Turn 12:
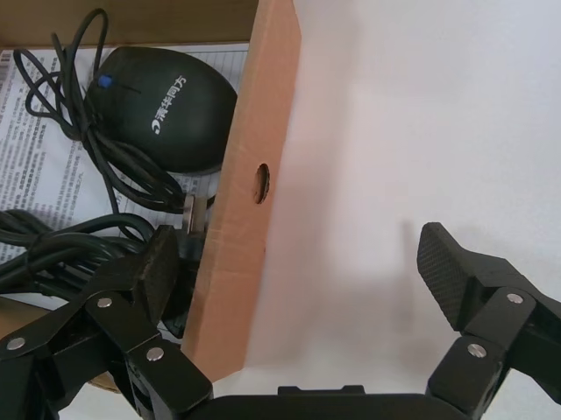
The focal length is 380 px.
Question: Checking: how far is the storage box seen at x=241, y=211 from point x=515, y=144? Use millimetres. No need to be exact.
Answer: The distance is about 121 mm.

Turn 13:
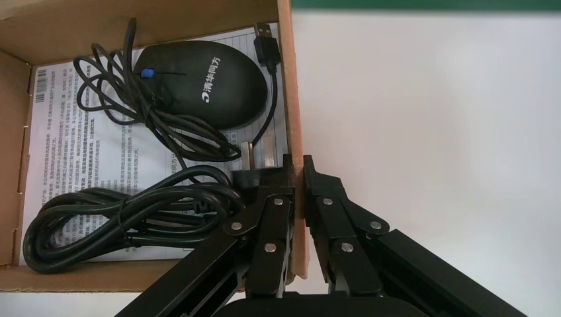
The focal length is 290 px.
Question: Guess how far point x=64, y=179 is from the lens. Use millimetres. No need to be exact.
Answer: Somewhere near 228 mm.

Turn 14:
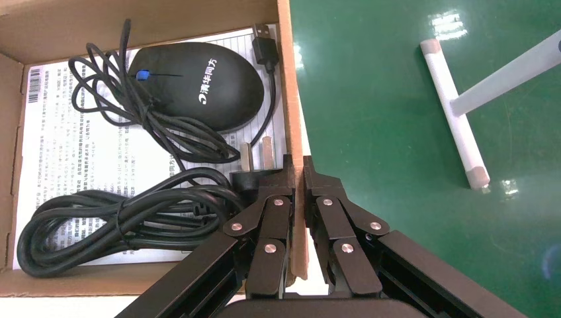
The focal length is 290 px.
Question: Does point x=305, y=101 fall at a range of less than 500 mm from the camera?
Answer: no

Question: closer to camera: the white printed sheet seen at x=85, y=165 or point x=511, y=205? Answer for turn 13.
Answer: The white printed sheet seen at x=85, y=165 is nearer.

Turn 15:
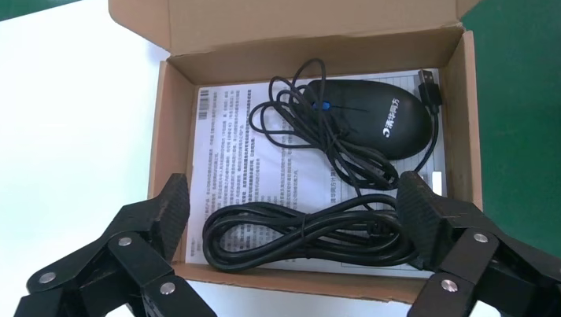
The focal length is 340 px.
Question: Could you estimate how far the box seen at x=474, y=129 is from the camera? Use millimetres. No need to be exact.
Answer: Estimated at 222 mm.

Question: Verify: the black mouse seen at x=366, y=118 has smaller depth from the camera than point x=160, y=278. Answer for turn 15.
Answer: no

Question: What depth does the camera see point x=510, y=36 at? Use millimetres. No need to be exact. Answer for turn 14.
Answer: About 799 mm.

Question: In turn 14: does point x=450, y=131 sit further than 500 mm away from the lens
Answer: yes

